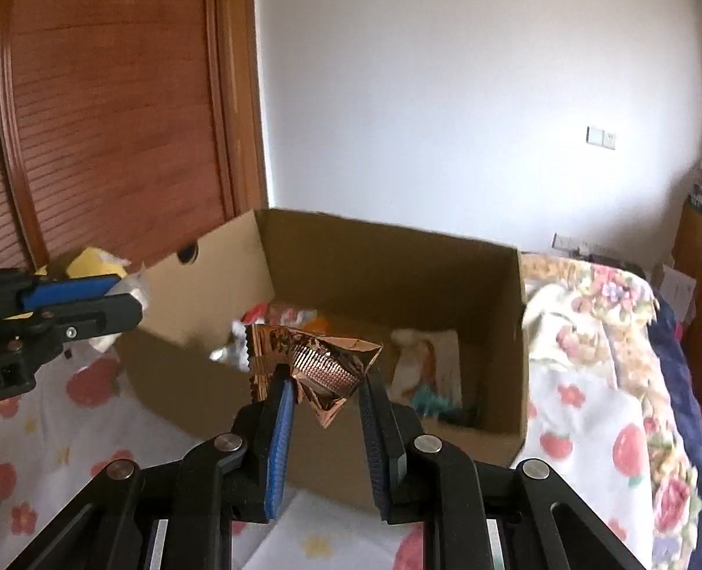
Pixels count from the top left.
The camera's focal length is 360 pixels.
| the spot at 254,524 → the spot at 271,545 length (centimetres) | 2.5 |
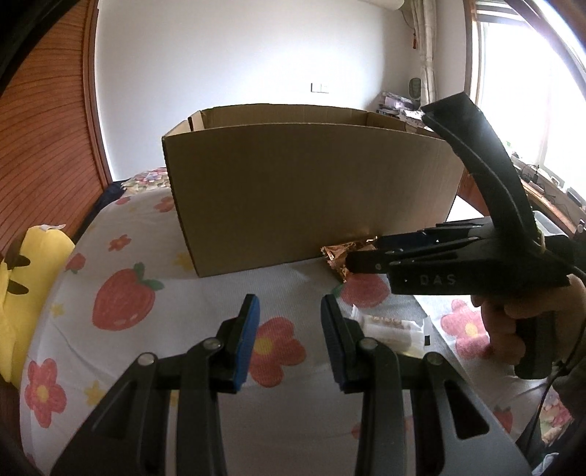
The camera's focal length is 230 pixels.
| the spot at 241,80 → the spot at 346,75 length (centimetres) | 92.5 |
